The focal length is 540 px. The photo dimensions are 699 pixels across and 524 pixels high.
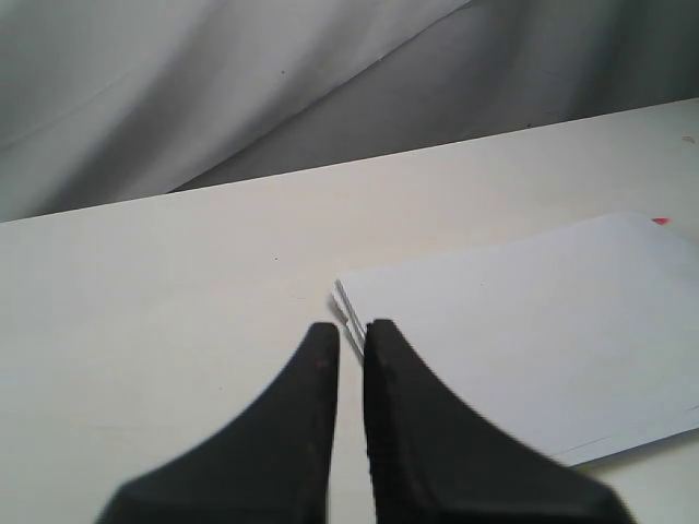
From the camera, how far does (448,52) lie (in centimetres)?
98.5

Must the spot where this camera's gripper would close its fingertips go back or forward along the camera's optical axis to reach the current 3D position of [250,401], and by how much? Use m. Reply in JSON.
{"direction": "forward", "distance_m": 0.252}

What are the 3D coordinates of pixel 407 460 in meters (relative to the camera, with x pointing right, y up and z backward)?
(0.007, -0.027, -0.065)

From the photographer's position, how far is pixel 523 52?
1.043m

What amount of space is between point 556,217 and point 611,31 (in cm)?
72.1

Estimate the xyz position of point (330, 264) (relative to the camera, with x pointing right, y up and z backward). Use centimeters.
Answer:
(-1.6, -2.6, -51.4)

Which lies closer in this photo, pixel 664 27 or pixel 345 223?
pixel 345 223

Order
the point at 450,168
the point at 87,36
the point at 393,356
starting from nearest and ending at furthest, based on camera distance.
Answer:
1. the point at 393,356
2. the point at 450,168
3. the point at 87,36

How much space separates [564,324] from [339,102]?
65.3cm

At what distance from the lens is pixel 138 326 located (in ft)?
1.481

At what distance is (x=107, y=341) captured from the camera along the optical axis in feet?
1.440

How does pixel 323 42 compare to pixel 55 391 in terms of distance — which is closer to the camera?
pixel 55 391

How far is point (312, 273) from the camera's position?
0.501 m

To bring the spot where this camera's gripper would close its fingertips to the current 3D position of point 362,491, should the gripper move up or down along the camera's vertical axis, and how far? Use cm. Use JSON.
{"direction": "down", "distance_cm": 11.3}

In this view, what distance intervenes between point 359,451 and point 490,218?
0.317m

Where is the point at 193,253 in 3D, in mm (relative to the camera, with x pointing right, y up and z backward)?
(-156, -16, -546)

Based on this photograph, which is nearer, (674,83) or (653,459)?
(653,459)

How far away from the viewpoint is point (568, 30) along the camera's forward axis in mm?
1050

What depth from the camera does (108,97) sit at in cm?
82.2

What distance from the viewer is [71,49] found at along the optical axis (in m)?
0.777

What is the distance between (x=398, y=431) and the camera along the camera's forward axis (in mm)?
74

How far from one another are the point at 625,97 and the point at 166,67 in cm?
96.0

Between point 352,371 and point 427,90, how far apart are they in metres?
0.739

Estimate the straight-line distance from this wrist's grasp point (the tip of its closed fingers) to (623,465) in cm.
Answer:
27.2

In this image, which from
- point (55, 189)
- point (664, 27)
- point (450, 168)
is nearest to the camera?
point (450, 168)

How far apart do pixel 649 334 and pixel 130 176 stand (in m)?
0.782

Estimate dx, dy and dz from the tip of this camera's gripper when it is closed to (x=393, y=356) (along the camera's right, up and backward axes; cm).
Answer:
(0.7, 1.0, 2.1)
